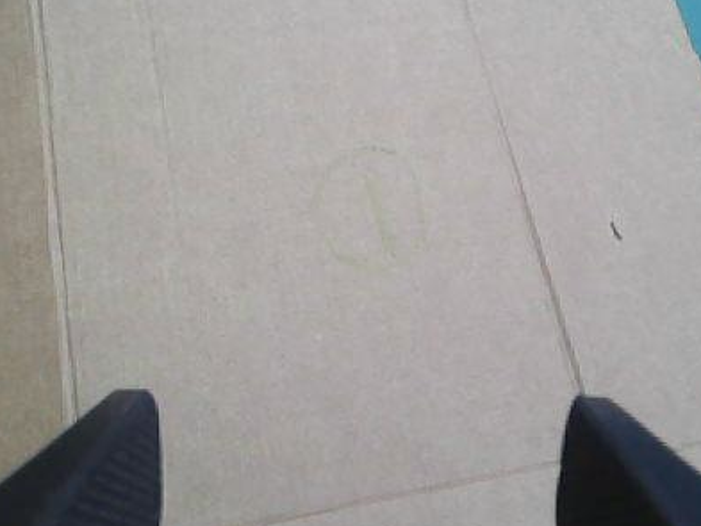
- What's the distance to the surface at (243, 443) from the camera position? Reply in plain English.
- 12.6 inches, roughly.
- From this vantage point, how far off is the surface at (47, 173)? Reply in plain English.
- It's roughly 13.8 inches from the lens.
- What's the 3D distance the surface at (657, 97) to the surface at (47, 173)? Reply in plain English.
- Around 10.4 inches.
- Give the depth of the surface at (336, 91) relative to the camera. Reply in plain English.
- Somewhere near 14.9 inches.
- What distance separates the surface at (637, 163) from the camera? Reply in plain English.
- 15.0 inches from the camera.
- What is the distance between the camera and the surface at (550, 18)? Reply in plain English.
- 15.9 inches.
